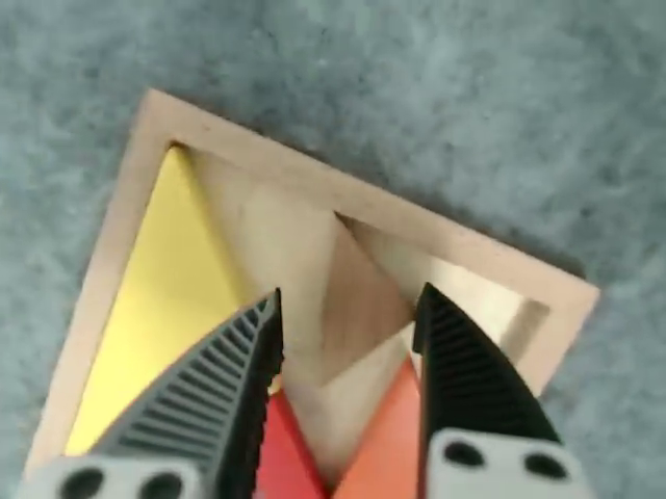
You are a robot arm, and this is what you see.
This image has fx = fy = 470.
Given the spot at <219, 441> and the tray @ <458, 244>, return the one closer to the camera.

The spot at <219, 441>

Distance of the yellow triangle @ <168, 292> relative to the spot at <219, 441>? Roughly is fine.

5 cm

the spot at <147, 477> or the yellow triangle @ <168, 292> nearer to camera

The spot at <147, 477>

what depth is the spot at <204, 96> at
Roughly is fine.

10 cm

